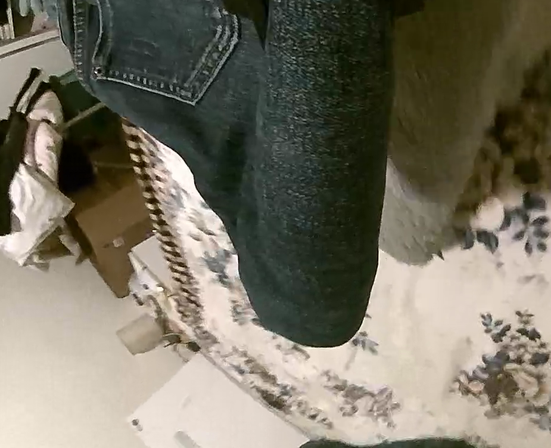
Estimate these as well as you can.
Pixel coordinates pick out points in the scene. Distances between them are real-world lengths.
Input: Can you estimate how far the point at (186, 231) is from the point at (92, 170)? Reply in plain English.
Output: The vector from the point at (92, 170) to the point at (186, 231) has a length of 1.118 m.
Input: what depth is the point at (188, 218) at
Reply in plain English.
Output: The camera sees the point at (188, 218) at a depth of 0.700 m.
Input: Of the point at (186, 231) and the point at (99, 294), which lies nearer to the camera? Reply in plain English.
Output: Looking at the point at (186, 231) and the point at (99, 294), what sits nearer the lens is the point at (186, 231).
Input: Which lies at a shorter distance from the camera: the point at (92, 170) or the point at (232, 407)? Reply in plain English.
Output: Depth-wise, of the point at (92, 170) and the point at (232, 407), the nearer is the point at (232, 407).
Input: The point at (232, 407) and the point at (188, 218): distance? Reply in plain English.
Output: In the real scene, the point at (232, 407) and the point at (188, 218) are separated by 0.709 m, point to point.
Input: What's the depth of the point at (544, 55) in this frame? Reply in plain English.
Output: The estimated depth of the point at (544, 55) from the camera is 0.178 m.
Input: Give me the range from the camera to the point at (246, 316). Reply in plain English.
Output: From where the picture was taken, the point at (246, 316) is about 0.735 m away.
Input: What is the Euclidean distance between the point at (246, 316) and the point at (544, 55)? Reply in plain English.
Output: Taking depth into account, the point at (246, 316) and the point at (544, 55) are 0.676 m apart.
